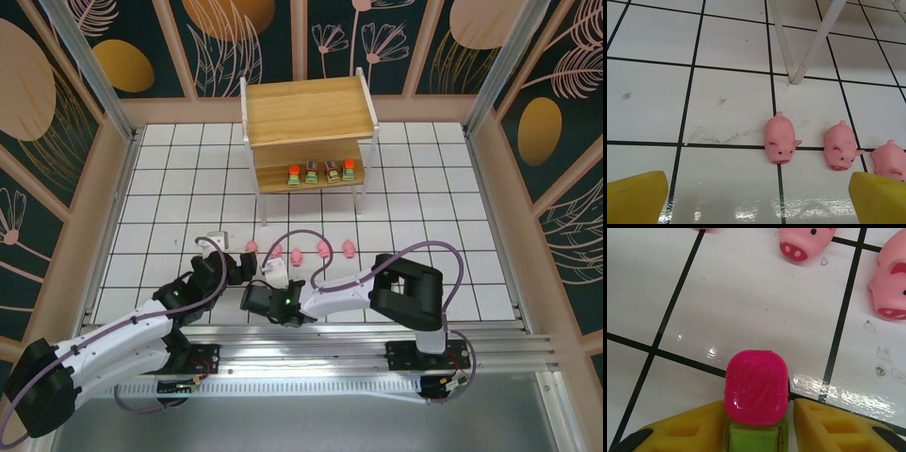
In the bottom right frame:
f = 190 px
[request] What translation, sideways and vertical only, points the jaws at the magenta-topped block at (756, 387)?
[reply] left: 0.2 cm, then up: 2.6 cm
